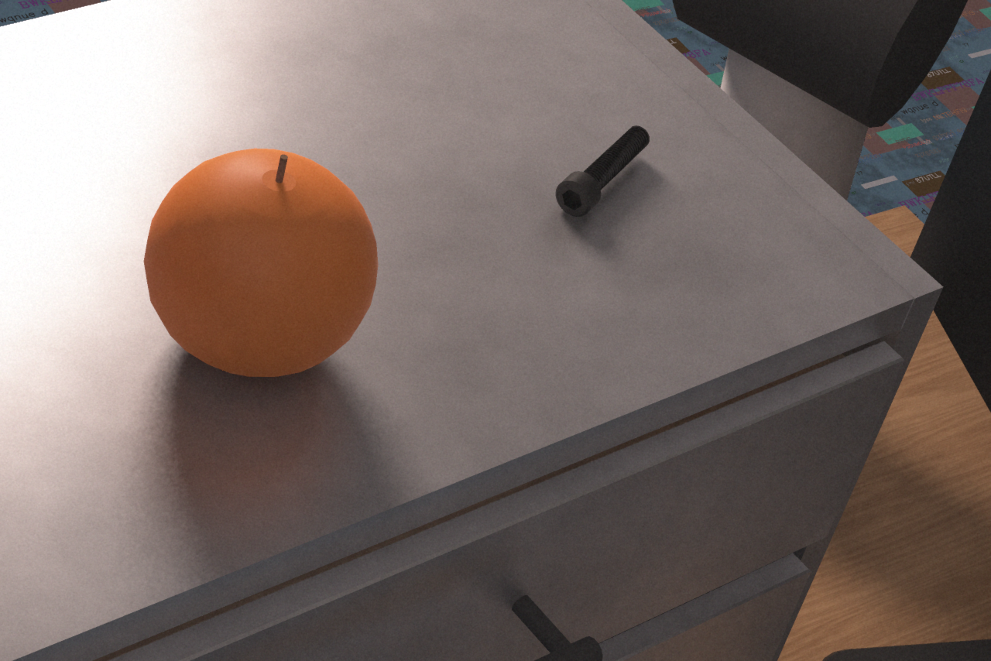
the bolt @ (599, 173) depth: 99.6 cm
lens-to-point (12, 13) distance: 321.5 cm
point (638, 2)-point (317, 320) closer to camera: Point (317, 320)
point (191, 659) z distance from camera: 81.2 cm
